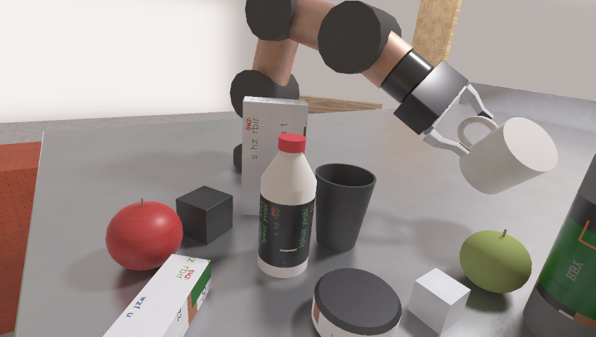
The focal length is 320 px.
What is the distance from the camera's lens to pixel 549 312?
31.1 cm

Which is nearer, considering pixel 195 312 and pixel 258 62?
pixel 195 312

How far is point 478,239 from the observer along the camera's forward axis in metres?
0.373

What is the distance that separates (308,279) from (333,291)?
0.068m

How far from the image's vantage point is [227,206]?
0.435m

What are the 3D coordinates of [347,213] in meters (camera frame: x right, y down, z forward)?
(0.062, 0.057, 0.396)

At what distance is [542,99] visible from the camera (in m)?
1.522

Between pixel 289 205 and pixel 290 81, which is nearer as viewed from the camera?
pixel 289 205

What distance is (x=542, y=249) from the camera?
18.70 inches

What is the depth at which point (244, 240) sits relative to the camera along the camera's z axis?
17.08 inches

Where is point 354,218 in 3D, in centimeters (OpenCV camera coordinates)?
(7.2, 6.4, 40.3)

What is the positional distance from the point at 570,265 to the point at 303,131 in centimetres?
32.5

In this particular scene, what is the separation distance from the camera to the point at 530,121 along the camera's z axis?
17.23 inches

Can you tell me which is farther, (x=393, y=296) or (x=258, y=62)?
(x=258, y=62)

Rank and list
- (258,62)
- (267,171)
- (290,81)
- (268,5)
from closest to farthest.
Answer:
(267,171) < (268,5) < (258,62) < (290,81)

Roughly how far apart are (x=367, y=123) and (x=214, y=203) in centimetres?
85.9

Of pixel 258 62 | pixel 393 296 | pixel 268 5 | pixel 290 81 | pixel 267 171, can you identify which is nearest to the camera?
pixel 393 296

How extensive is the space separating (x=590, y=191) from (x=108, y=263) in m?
0.496

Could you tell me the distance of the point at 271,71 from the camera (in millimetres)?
587

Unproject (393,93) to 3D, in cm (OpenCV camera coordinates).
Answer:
(14.3, -11.2, 47.2)

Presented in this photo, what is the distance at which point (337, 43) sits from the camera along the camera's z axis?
45.9 cm

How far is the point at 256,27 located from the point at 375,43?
0.749 ft

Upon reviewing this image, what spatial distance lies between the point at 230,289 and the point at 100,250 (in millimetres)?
176
